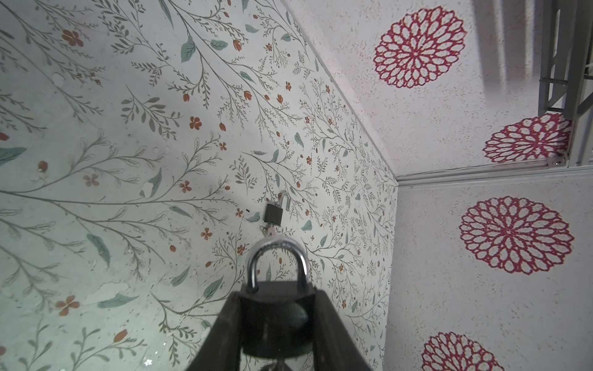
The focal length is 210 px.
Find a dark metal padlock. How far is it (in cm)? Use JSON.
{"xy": [276, 304], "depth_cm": 8.3}
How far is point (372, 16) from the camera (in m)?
0.44
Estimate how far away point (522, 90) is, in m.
0.46
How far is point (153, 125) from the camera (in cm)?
23.9
